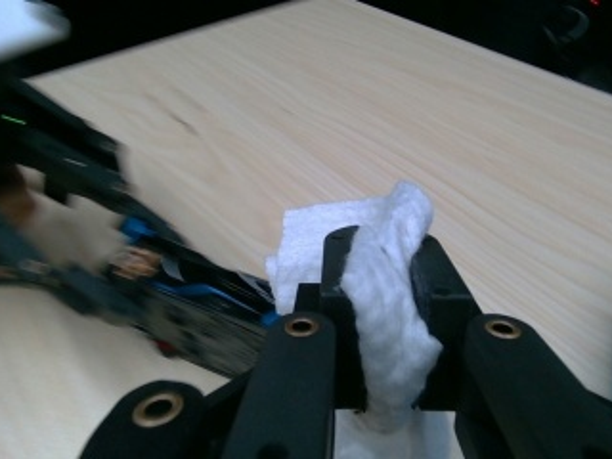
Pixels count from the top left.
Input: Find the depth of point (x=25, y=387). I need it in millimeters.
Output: Its depth is about 214 mm.
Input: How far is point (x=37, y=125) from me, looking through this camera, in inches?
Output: It's about 8.1 in away.
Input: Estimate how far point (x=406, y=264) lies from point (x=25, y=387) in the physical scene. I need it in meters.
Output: About 0.215 m apart.
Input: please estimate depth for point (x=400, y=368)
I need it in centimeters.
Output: The camera is 7.4 cm from point (x=400, y=368).
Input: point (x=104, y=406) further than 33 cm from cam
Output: no
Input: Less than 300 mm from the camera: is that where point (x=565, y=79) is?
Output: no
